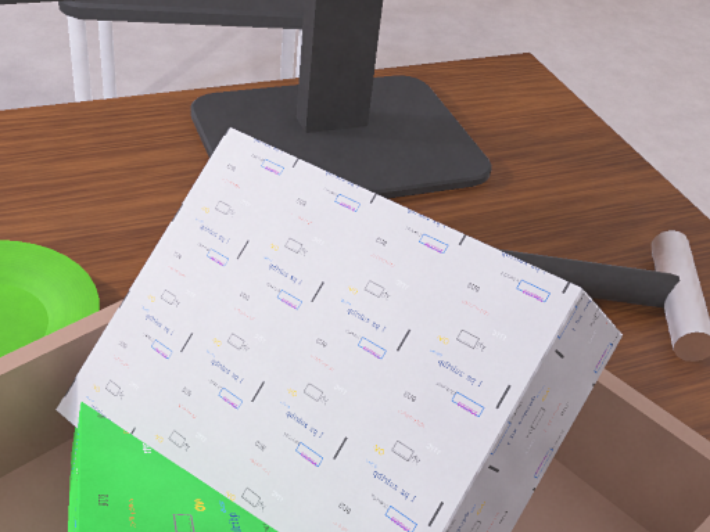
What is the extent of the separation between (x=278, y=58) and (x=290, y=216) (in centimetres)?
205.1

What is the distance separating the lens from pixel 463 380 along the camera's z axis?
388 mm

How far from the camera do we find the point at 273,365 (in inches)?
17.16

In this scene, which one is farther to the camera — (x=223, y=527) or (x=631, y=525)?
(x=631, y=525)

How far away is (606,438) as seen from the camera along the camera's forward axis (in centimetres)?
52.6

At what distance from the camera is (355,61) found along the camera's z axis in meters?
0.770

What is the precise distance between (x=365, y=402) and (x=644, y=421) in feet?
0.576

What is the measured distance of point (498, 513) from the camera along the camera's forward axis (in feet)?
1.315

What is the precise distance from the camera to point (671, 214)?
77.7 cm

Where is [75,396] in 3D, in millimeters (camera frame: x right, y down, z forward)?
(-141, 66, 489)

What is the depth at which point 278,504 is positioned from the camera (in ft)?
1.342

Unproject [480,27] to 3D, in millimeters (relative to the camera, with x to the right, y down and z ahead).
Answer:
(350, -668, 2704)

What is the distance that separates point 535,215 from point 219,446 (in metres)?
0.399

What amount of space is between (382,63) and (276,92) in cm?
168.6

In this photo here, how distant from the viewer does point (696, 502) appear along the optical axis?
1.629 ft
